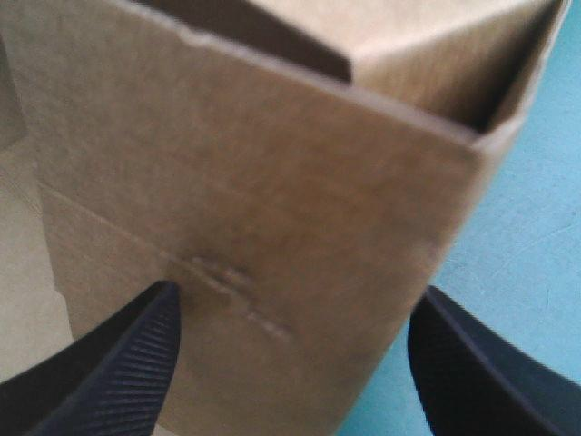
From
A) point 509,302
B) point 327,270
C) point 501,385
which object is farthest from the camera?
point 509,302

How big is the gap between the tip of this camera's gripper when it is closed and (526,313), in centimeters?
18.1

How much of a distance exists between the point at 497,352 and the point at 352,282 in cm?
3.0

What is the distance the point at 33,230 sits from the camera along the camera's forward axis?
30.6cm

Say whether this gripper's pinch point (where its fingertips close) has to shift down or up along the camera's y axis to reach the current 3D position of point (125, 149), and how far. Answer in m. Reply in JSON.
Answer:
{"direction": "up", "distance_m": 0.043}

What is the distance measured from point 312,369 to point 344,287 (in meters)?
0.037

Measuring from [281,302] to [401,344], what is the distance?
0.158 metres

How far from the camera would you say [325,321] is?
0.362ft

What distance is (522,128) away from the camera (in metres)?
0.304

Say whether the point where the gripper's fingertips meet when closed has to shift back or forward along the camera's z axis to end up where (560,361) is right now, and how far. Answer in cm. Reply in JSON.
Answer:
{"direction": "forward", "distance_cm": 11.1}

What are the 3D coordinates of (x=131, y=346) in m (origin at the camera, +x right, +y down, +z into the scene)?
(-0.031, 0.030, 0.089)

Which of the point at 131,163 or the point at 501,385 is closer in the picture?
the point at 501,385

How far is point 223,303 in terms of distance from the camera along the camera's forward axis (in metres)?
0.124

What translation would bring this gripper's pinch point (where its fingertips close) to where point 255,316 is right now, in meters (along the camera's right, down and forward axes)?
(-0.011, 0.000, -0.001)

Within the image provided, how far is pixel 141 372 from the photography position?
0.095 m

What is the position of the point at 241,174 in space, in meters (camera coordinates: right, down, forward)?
(-0.010, -0.005, 0.096)

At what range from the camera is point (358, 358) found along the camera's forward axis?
115mm

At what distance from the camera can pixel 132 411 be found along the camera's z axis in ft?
0.300

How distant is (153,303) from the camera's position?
0.102 meters

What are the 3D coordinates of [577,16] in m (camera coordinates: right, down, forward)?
(0.221, -0.138, 0.347)

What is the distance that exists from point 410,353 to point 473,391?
3.5cm

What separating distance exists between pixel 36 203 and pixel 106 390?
281 millimetres

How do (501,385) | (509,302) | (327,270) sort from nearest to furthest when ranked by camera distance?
(501,385) < (327,270) < (509,302)

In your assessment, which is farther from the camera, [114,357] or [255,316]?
[255,316]

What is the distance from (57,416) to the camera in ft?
0.203

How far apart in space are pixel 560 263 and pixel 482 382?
213 millimetres

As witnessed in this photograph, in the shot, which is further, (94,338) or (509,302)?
(509,302)
